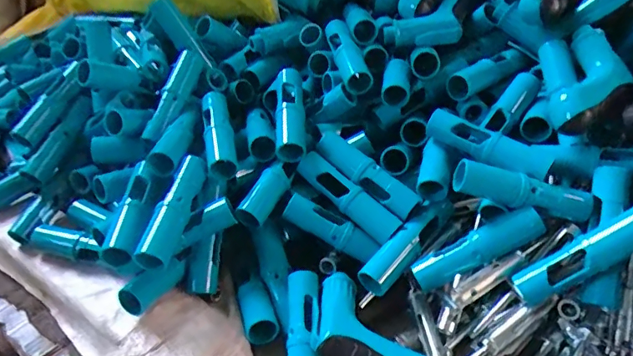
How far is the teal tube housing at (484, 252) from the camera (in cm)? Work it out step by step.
Edges: (414, 279), (540, 216)
Actual span ≈ 12.8 cm
Span in the image = √((540 − 414)² + (279 − 216)²) = 141 px
Focal length ≈ 490 px
Distance from the camera = focal length × actual span / span in the image = 490 × 12.8 / 141 = 44.5 cm
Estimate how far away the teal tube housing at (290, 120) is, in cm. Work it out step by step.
Edges: (288, 67), (291, 162)
Actual span ≈ 10.3 cm
Span in the image = √((291 − 288)² + (162 − 67)²) = 95 px
Distance from the camera = focal length × actual span / span in the image = 490 × 10.3 / 95 = 53.1 cm
